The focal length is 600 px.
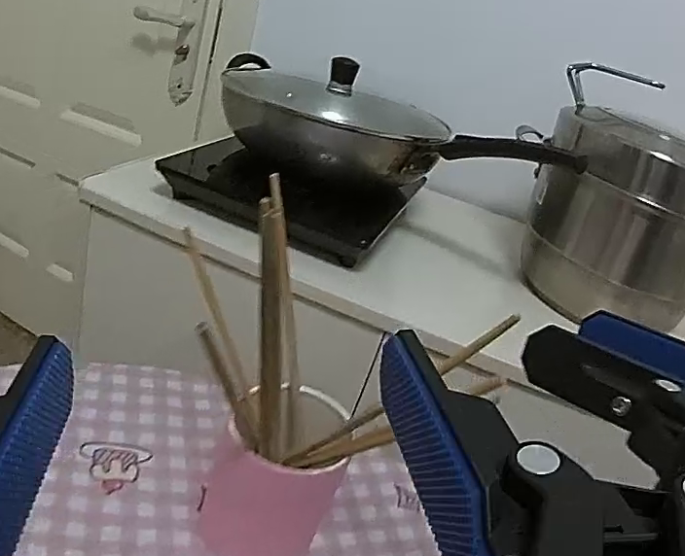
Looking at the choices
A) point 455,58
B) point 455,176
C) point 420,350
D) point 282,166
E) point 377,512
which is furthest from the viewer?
point 455,176

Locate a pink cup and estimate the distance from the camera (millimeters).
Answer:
(271, 510), 336 millimeters

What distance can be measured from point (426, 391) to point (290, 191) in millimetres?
635

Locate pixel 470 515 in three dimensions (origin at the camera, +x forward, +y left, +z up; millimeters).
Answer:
(80, -19, -34)

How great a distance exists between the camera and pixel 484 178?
1.004 m

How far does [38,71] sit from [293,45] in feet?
2.131

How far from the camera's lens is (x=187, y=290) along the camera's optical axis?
0.658 metres

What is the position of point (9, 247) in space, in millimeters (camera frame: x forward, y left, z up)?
(1436, 882, 63)

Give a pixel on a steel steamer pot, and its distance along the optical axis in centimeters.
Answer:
[636, 214], 61.6 centimeters

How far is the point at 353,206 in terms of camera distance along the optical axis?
0.730m

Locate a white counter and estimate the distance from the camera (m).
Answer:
(456, 262), 0.762 m

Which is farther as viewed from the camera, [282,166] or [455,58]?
[455,58]

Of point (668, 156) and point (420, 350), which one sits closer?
point (420, 350)

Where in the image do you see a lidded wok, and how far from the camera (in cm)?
(335, 131), 66.4 cm

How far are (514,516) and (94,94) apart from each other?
1306 millimetres

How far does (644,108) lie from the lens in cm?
87.1

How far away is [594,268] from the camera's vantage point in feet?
2.161

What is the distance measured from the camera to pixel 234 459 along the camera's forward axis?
1.095 ft

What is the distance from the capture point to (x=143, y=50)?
1105mm

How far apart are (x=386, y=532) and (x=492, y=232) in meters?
0.573

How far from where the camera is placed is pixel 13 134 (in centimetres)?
129.8
